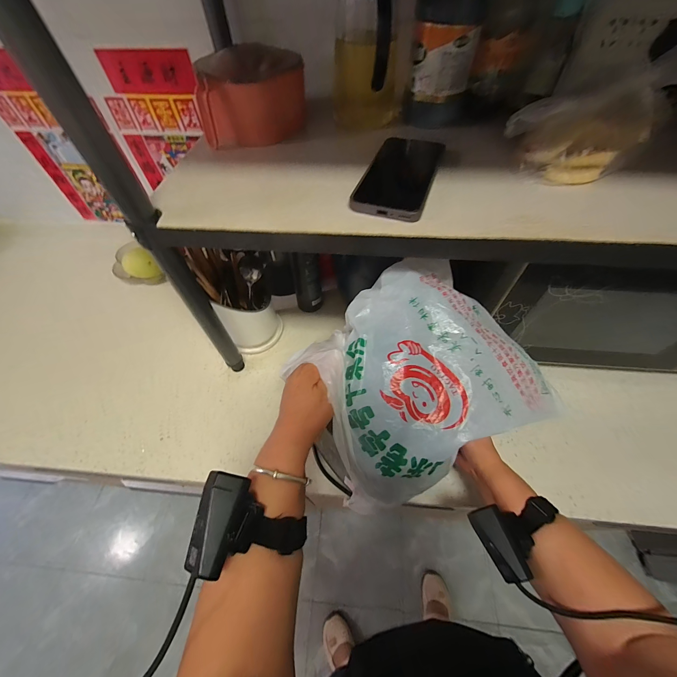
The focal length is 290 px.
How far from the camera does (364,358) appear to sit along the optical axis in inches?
12.34

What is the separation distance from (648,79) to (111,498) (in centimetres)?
172.8

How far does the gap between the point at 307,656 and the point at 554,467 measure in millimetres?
970

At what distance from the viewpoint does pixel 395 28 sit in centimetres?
37.0

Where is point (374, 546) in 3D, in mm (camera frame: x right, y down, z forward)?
(129, 747, 1035)

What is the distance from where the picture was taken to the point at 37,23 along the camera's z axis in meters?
0.198

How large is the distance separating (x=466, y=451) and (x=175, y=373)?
0.544 m

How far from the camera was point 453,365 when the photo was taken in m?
0.306

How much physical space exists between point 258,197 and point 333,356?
7.85 inches

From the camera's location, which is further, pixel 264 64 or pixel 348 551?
pixel 348 551

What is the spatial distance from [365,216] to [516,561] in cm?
39.7

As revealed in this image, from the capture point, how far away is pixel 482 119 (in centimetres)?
44.2

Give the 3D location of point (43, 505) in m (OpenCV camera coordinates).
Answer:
(-1.153, 0.651, 1.123)

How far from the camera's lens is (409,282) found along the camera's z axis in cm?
33.9

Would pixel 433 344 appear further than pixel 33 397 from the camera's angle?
No

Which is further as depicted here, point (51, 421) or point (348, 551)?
point (348, 551)

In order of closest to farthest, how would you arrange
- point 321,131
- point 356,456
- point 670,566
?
point 356,456 → point 321,131 → point 670,566

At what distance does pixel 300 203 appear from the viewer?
1.047 ft

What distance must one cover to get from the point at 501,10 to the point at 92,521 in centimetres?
175.7

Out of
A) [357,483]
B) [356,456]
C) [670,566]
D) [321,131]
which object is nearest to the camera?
[356,456]

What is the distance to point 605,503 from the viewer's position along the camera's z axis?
448mm

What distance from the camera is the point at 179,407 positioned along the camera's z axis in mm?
538

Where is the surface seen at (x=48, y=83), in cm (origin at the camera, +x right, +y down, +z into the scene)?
(-21.7, -19.1, 21.5)
